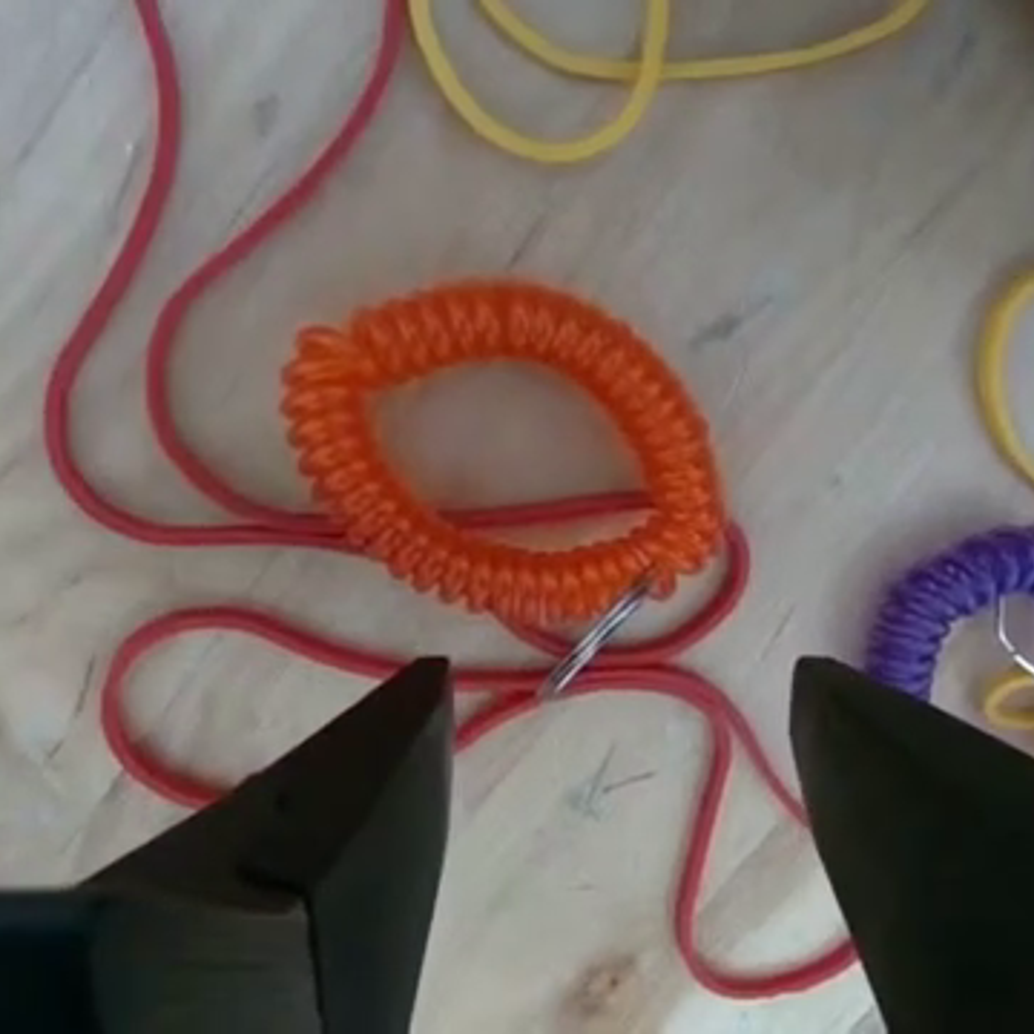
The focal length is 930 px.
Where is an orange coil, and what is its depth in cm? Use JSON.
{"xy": [452, 325], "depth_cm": 11.0}
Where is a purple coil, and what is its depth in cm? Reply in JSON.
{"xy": [1015, 561], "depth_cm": 13.7}
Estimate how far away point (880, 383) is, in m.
0.13
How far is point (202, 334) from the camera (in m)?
0.11
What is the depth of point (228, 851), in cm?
6.3
